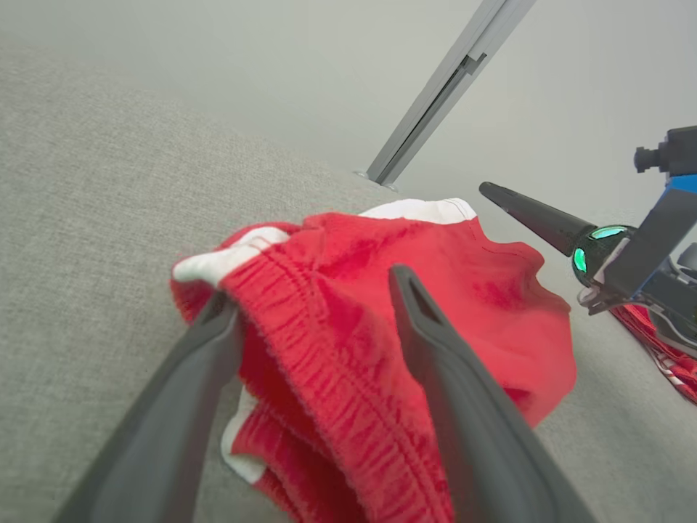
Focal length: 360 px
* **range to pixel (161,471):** 5.4 centimetres
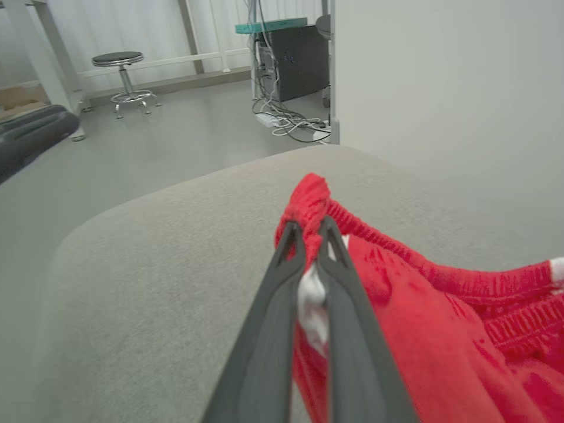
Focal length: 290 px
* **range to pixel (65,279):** 33.9 centimetres
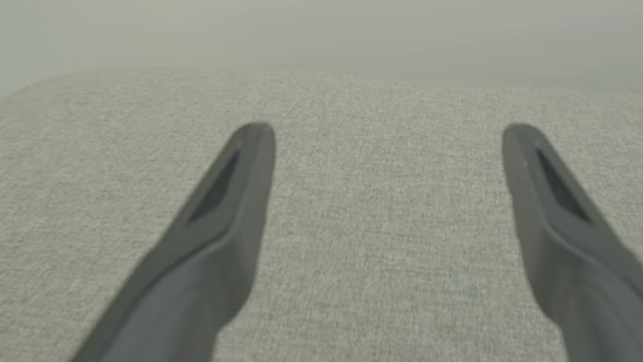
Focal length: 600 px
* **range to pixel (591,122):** 34.4 centimetres
